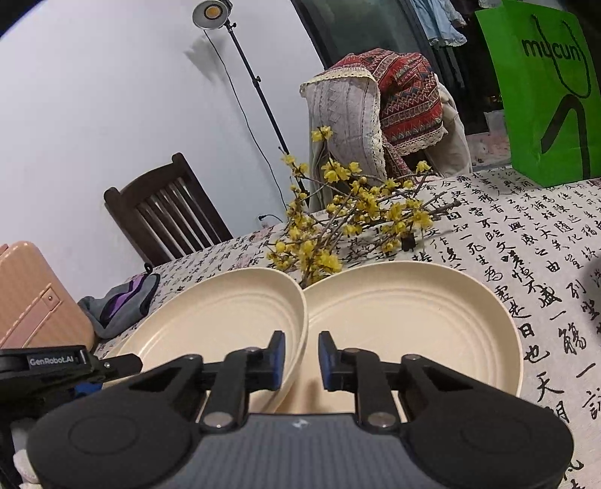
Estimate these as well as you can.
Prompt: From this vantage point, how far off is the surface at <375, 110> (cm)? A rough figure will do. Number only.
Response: 68

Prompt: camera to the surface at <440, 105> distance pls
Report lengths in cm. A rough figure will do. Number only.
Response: 72

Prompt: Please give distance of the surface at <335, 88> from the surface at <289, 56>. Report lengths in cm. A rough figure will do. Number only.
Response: 92

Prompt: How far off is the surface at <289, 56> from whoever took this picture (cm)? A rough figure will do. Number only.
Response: 131

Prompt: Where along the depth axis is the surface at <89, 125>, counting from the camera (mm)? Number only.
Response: 585

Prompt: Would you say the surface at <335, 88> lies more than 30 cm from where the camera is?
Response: Yes.

